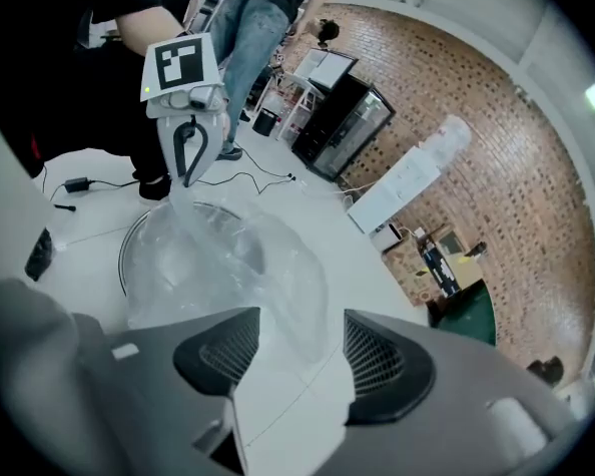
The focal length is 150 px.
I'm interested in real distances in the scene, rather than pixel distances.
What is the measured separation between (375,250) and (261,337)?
1.23 m

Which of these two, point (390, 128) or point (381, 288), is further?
point (390, 128)

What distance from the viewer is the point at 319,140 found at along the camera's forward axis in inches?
55.39

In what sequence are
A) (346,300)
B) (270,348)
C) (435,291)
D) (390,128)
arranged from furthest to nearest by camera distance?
1. (390,128)
2. (435,291)
3. (346,300)
4. (270,348)

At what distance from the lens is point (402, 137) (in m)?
1.17

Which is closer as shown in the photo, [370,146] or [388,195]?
[388,195]

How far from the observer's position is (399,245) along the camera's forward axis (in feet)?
3.86

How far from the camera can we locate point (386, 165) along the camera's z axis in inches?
53.92

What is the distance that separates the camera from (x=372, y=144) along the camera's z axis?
1392mm

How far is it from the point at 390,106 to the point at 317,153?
2.915 ft

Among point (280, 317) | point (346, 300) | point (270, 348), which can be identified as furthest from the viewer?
point (346, 300)

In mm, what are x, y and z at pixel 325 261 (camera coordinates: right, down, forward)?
(156, 131, 844)

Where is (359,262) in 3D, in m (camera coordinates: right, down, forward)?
(0.443, 0.174, 1.031)

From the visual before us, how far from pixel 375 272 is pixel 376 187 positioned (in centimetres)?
70.3

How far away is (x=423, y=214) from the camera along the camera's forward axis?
125.3cm

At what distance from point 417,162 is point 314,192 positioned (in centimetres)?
88.0

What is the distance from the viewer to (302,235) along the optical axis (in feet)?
2.83

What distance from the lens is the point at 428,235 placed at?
125.2cm

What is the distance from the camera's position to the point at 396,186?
41.30 inches

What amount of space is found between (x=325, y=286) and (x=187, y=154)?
109.2cm

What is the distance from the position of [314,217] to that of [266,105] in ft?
5.50

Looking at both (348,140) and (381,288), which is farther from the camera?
(348,140)

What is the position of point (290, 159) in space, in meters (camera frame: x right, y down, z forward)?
(-0.070, -0.807, 1.453)
